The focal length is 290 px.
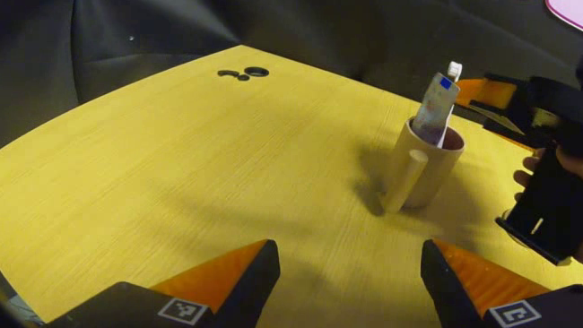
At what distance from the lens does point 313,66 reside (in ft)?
1.976

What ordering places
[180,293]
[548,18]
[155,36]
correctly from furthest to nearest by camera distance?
[155,36], [548,18], [180,293]

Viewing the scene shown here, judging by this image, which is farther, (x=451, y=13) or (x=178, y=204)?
(x=451, y=13)

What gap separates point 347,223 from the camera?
0.287 meters

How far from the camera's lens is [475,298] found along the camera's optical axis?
82 mm

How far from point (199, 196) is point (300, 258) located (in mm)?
117

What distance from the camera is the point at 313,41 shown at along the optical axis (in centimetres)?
54.5

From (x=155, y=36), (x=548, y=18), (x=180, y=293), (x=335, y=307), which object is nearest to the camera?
(x=180, y=293)

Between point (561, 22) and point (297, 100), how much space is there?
530mm

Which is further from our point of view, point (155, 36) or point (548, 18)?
point (155, 36)

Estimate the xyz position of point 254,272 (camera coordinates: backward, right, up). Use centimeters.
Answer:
(-12.4, -1.9, -5.7)

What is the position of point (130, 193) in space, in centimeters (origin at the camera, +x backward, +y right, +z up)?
(-26.0, -16.6, -4.0)

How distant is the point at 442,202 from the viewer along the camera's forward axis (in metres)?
0.330

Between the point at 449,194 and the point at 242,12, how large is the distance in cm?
57.0

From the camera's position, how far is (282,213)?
0.284m

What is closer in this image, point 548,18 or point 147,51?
point 548,18

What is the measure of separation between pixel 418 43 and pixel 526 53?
0.724ft

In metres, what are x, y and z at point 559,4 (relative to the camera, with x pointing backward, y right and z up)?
(-0.254, 0.457, 0.301)

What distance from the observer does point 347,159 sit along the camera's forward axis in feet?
1.217

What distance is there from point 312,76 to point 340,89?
7.0 cm

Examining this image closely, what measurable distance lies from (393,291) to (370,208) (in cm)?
11.4

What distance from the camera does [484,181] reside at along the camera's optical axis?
37.5 centimetres

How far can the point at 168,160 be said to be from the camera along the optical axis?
305 millimetres
